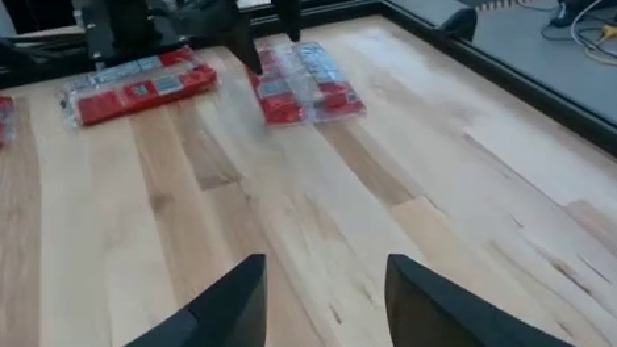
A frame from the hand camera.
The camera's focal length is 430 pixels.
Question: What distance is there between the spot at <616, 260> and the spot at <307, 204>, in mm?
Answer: 228 mm

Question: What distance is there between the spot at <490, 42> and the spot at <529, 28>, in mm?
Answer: 382 mm

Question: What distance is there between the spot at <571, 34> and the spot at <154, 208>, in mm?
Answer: 3130 mm

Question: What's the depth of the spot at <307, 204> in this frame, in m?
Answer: 0.357 m

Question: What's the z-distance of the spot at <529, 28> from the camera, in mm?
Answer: 2869 mm

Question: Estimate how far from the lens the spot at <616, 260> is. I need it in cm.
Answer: 31.0 cm

